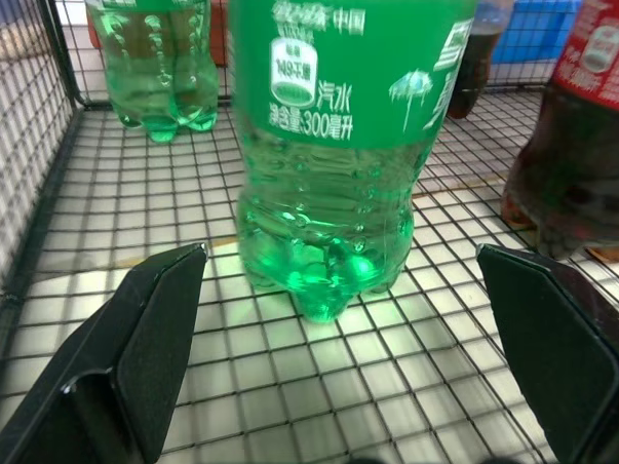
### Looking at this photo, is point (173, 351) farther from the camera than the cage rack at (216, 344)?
No

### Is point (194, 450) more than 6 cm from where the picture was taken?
Yes

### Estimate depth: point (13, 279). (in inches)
5.9 in

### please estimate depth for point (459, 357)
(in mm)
135 mm

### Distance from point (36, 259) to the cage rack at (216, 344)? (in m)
0.086 m

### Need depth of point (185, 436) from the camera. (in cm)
11.1 cm

